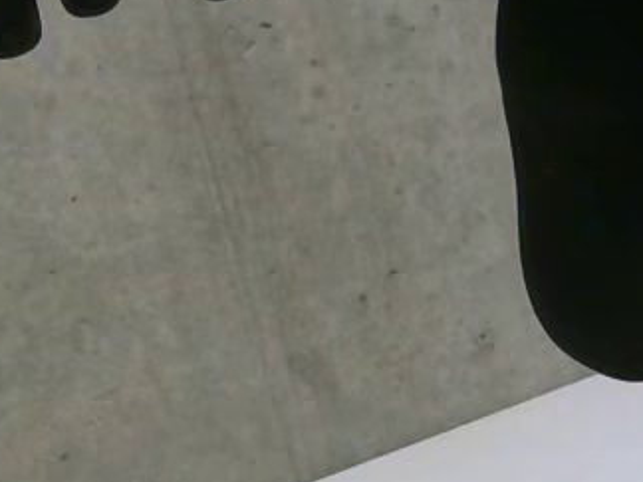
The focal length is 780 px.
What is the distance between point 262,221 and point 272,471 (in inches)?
9.25

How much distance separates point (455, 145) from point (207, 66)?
258 millimetres

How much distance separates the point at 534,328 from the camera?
0.823 metres

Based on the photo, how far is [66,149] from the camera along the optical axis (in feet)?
2.167

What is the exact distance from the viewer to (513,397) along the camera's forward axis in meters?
0.815

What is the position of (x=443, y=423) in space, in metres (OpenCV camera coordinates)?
(0.119, 0.181, 0.788)

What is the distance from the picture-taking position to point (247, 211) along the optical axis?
2.356 ft

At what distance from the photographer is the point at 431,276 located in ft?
2.568

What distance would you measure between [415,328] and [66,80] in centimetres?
40.3

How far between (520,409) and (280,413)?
0.798 ft

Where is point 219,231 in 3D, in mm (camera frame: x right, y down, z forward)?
(-94, -9, 709)

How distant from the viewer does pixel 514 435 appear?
0.735 meters

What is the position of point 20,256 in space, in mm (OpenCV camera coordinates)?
(-260, 14, 648)

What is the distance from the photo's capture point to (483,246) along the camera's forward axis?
2.631 feet

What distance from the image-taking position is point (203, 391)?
0.706 metres

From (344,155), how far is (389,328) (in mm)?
173

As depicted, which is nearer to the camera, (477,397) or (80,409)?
(80,409)

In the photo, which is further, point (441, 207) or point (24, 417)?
point (441, 207)

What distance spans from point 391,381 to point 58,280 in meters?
0.333

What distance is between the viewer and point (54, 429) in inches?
25.99
